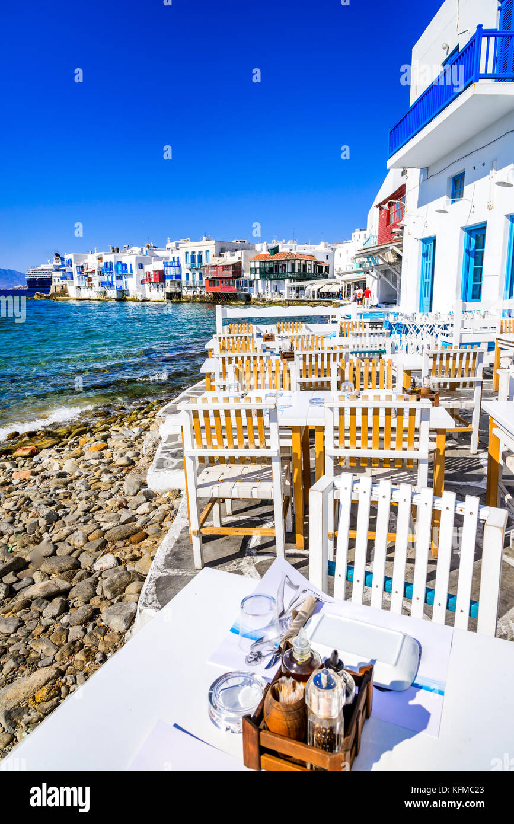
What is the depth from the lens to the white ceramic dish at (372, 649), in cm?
124.5
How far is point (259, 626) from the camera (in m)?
1.27
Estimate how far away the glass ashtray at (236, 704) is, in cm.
108.1
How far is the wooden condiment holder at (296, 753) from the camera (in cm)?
90.5
